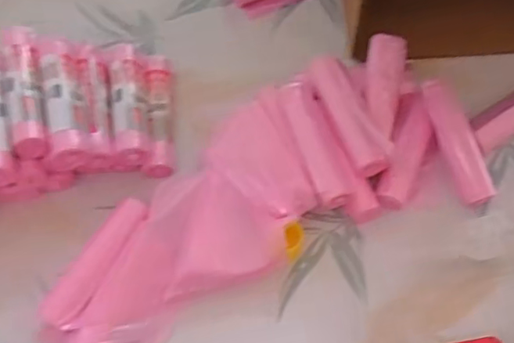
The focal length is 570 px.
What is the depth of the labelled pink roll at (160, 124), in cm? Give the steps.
Opposite edges: (158, 55), (157, 177)
Actual size ≈ 11.3 cm
Size in pixels = √((158 − 157)² + (177 − 55)²) = 122 px
Depth = focal length × actual size / size in pixels = 570 × 11.3 / 122 = 52.8 cm
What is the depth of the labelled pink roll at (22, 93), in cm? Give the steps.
Opposite edges: (14, 27), (31, 159)
Actual size ≈ 11.2 cm
Size in pixels = √((31 − 14)² + (159 − 27)²) = 133 px
Depth = focal length × actual size / size in pixels = 570 × 11.2 / 133 = 48.0 cm
